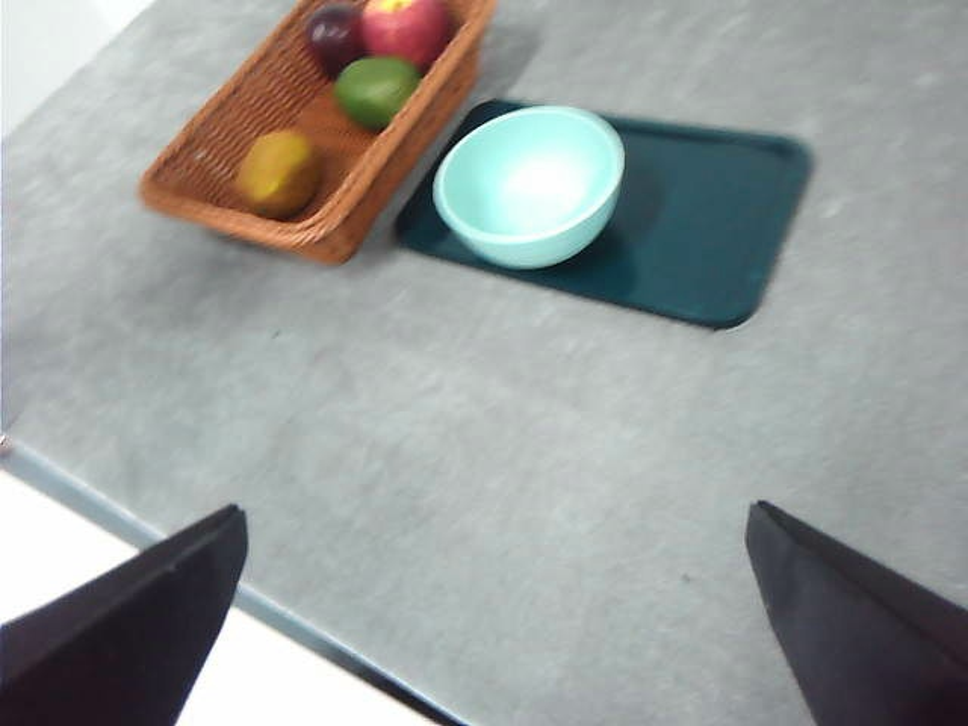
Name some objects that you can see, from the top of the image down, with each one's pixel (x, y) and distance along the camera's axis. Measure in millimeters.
1. dark purple fruit: [335, 40]; 562 mm
2. brown wicker basket: [280, 85]; 589 mm
3. green avocado: [371, 91]; 524 mm
4. yellow fruit: [280, 173]; 504 mm
5. mint green bowl: [530, 188]; 486 mm
6. dark green tray: [702, 217]; 453 mm

